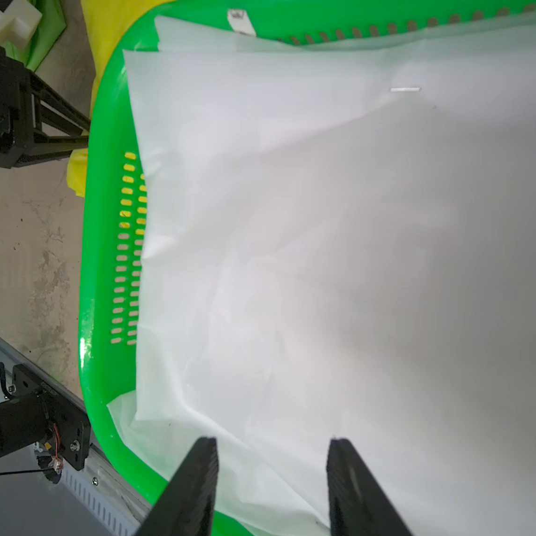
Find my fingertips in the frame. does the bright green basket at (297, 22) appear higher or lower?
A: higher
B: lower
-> A
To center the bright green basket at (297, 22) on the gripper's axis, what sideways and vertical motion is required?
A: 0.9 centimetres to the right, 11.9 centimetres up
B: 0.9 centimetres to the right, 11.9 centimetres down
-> A
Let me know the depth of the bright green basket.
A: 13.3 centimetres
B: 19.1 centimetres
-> A
